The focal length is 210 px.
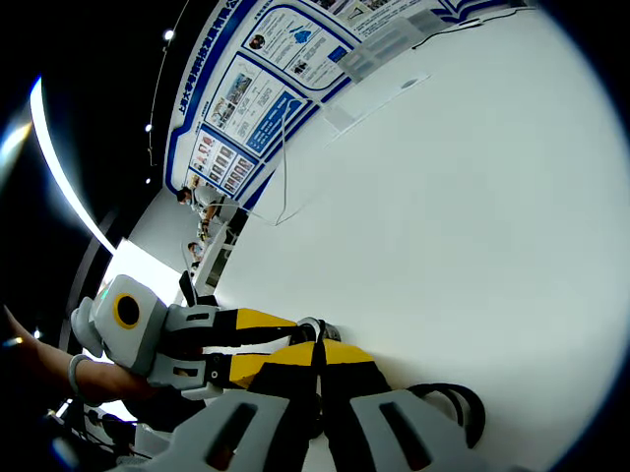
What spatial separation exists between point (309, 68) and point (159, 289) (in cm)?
465.9

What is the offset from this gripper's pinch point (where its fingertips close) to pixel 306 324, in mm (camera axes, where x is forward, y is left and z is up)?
(15, 13, 4)

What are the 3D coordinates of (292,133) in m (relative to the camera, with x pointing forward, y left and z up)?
(2.246, 0.312, 1.324)

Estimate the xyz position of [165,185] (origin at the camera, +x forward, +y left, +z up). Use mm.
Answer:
(3673, 3470, 1320)

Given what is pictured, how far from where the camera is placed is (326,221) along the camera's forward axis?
25.0cm

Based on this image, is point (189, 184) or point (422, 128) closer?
point (422, 128)

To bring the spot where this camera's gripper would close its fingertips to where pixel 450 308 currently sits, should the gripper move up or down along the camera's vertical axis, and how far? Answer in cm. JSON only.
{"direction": "up", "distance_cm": 2.8}

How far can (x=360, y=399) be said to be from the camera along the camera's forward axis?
0.184 ft

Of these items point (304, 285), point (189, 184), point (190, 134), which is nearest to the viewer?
point (304, 285)

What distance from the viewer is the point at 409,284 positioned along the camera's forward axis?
118mm

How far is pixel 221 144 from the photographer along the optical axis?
2529 mm

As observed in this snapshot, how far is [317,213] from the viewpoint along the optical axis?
11.11 inches

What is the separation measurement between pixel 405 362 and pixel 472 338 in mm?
39

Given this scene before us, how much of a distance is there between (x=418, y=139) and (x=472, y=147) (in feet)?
0.25

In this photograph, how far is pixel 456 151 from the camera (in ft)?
0.44

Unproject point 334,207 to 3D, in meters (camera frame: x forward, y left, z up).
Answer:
(0.253, -0.019, 0.043)

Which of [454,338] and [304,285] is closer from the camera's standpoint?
[454,338]

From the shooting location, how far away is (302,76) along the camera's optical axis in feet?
5.20

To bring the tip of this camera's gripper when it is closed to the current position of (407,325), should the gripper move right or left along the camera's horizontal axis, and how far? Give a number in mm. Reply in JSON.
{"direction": "right", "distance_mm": 46}

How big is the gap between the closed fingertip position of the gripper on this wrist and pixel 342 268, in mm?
68

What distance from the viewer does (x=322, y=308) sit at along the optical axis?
0.17 metres

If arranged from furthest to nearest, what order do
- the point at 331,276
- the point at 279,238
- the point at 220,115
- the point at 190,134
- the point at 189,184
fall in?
the point at 189,184, the point at 190,134, the point at 220,115, the point at 279,238, the point at 331,276

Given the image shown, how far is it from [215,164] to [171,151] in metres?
1.03

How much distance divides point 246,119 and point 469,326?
2.77 meters

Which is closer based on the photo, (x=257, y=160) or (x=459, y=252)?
(x=459, y=252)

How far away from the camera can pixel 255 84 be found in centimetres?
170.7

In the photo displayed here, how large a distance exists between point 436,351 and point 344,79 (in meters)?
2.23
